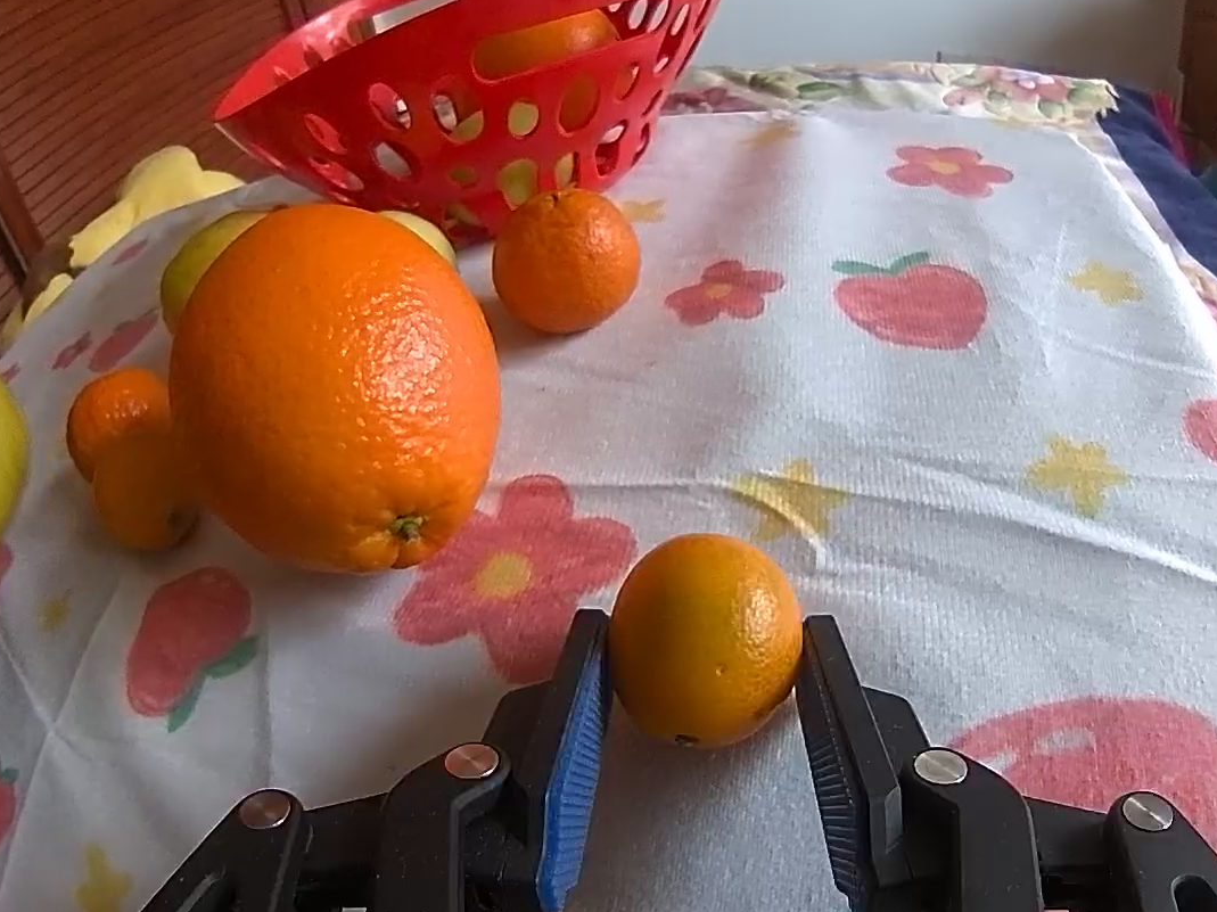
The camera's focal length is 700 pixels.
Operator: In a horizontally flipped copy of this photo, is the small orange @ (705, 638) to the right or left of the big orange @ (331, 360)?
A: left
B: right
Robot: A: left
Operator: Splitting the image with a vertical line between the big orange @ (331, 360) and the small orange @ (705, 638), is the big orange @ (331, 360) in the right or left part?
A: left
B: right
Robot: A: left
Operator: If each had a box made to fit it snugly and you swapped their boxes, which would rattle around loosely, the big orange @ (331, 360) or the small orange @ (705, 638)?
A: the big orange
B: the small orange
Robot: B: the small orange
